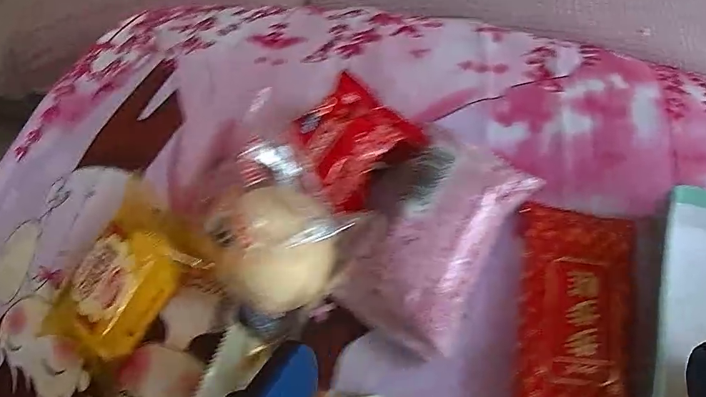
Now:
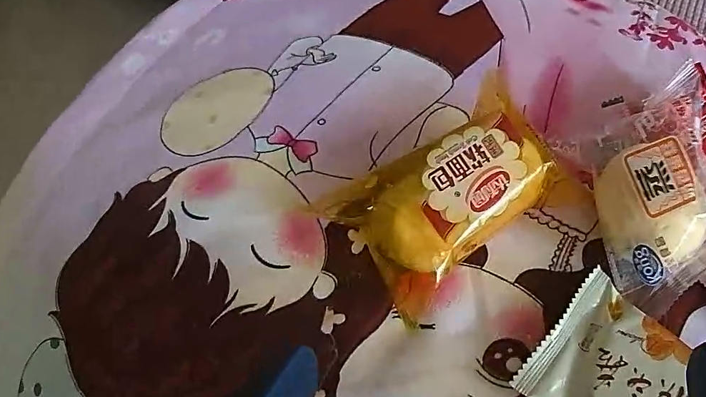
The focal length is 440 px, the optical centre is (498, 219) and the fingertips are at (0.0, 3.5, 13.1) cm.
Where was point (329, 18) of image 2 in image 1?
[71, 157]
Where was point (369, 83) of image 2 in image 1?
[89, 208]
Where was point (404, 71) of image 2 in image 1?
[109, 189]
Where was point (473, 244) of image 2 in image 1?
[133, 329]
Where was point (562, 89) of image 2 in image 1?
[227, 153]
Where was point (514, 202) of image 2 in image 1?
[139, 290]
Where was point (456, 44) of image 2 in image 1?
[145, 146]
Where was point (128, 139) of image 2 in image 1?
out of view
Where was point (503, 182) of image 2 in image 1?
[120, 278]
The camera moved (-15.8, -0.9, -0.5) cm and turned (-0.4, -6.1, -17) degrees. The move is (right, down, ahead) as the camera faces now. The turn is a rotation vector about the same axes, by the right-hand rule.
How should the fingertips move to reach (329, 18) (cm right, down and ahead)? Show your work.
Same point in image 1: (71, 157)
Lens distortion: too large to triangulate
Estimated depth ≈ 23.9 cm
Right of the camera ≈ -10.5 cm
Down from the camera ≈ -12.5 cm
Offset = (right, down, depth) − fingertips = (-10.5, -12.5, 23.9) − (0.0, 3.5, 13.1) = (-10.5, -16.0, 10.8) cm
Would the fingertips close on that exact spot? no
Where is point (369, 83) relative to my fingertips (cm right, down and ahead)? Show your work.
Same point in image 1: (89, 208)
Lens distortion: too large to triangulate
Estimated depth ≈ 21.8 cm
Right of the camera ≈ -6.8 cm
Down from the camera ≈ -7.2 cm
Offset = (right, down, depth) − fingertips = (-6.8, -7.2, 21.8) − (0.0, 3.5, 13.1) = (-6.8, -10.7, 8.7) cm
Would the fingertips close on that exact spot? no
